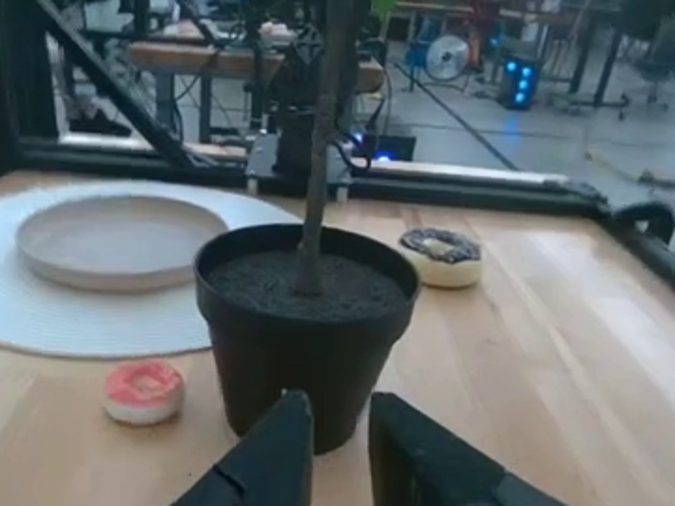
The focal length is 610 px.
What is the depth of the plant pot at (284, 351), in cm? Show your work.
Physical span ≈ 9.6 cm
Opposite edges: (200, 310), (386, 355)
Span in the image = √((386 - 200)² + (355 - 310)²) = 191 px
Distance = focal length · physical span / span in the image = 610 · 9.6 / 191 = 30.7 cm
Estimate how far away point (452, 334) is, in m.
0.475
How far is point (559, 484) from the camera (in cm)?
33.7
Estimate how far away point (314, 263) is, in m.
0.322
